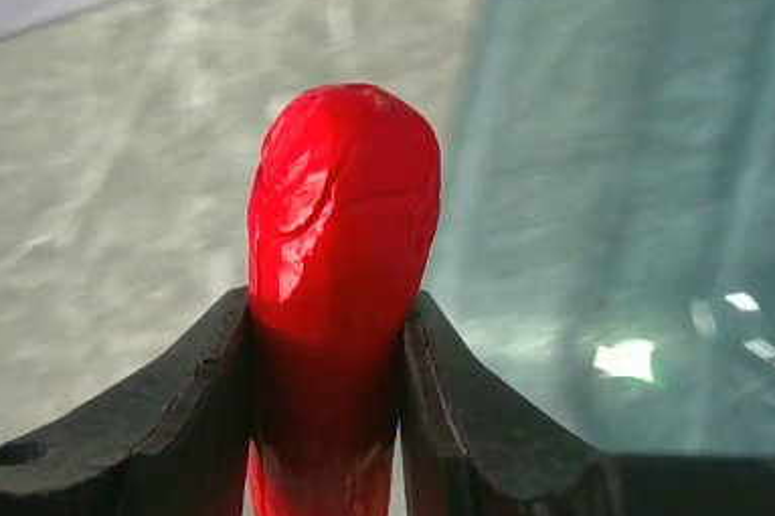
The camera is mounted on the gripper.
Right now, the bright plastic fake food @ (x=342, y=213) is 4cm from the gripper tips.
